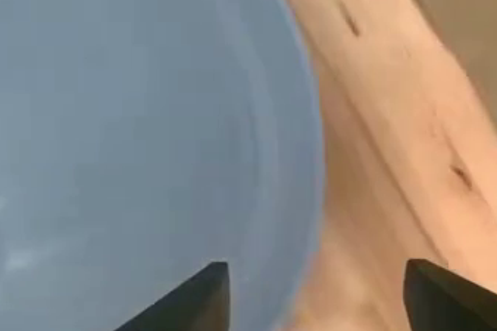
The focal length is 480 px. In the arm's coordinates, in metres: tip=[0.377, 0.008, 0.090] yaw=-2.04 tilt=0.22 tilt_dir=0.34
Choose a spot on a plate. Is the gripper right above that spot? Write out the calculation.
Plate: at (61, 127)
Spot straight below the gripper: (336, 189)
Gap right in the image ≈ -0.116 m
Gap up in the image ≈ 0.027 m
Image right, in the arm's axes = (cos(yaw), sin(yaw)) = (cos(-2.04), sin(-2.04)) = (-0.452, -0.892)
Image up, in the arm's axes = (-sin(yaw), cos(yaw)) = (0.892, -0.452)
Move = gap right × image right + gap up × image up = -0.116 × (-0.452, -0.892) + 0.027 × (0.892, -0.452) = (0.077, 0.091) m
Goal = tip + move = (0.377, 0.008) + (0.077, 0.091) = (0.454, 0.099) m
Distance to move = √(0.077² + 0.091²) = 0.119 m
Lined up (within 0.02 m)? 0.119 ≥ 0.02, so no
